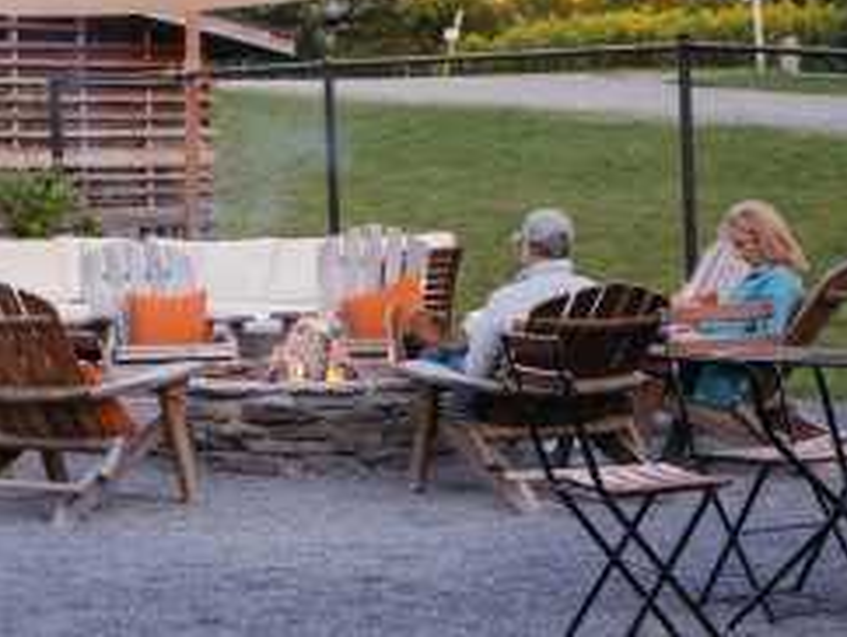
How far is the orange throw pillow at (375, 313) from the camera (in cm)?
1009.4
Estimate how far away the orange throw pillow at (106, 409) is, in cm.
824.2
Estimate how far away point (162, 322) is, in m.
10.320
